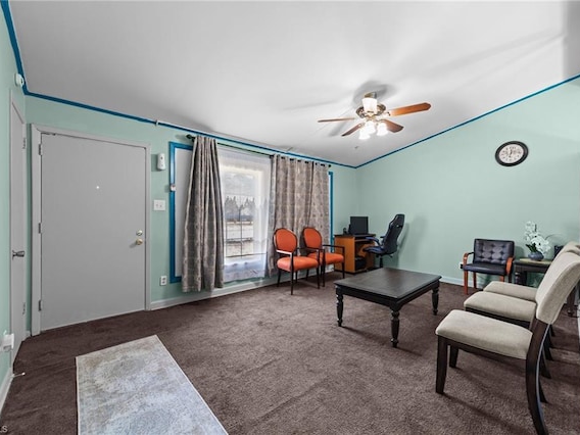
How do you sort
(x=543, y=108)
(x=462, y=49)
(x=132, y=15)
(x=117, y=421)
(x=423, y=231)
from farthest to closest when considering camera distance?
1. (x=423, y=231)
2. (x=543, y=108)
3. (x=462, y=49)
4. (x=132, y=15)
5. (x=117, y=421)

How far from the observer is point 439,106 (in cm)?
365

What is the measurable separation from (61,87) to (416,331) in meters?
4.14

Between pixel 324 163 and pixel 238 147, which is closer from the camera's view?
pixel 238 147

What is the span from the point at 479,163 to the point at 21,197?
5792 mm

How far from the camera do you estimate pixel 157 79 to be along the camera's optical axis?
2.48 metres

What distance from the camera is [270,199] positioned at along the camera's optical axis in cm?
438

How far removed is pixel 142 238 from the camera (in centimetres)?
315

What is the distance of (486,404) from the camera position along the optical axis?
1617 millimetres

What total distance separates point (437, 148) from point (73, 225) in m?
5.38

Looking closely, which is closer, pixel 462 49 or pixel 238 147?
pixel 462 49

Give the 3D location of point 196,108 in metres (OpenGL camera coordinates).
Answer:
(-1.06, 1.24, -3.02)

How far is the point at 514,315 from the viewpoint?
2006mm

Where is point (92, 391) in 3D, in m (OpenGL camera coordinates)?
(-1.30, -1.15, -1.75)

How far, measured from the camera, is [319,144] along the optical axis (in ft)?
14.7

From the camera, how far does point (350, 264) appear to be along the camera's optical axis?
5.04 meters

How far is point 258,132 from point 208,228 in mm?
1531

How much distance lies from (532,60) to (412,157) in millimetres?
2218

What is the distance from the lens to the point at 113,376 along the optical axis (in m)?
1.91

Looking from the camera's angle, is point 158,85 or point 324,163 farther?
point 324,163

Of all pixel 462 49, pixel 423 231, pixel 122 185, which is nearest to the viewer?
pixel 462 49

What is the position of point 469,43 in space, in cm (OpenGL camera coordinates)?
(165, 160, -242)

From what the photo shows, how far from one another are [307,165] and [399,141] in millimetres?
1717
